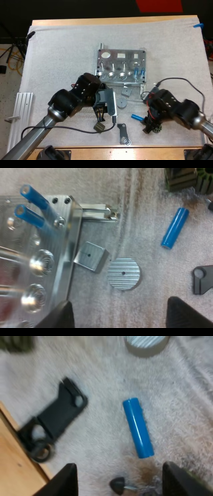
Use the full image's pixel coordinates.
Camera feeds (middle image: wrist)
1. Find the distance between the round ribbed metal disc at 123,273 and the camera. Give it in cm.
Around 29.8 cm.
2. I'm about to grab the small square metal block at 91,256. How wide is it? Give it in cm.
Around 4.6 cm.
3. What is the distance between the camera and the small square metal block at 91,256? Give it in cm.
Around 31.8 cm.
